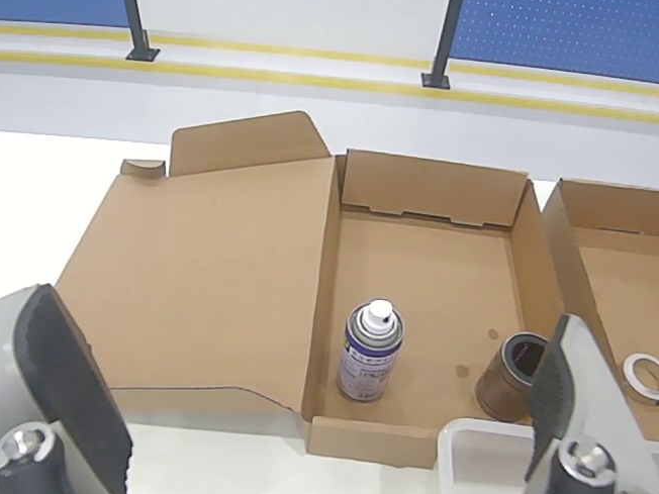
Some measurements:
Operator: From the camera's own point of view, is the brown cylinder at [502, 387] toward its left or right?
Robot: Right.
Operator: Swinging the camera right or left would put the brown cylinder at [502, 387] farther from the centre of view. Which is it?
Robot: Left.
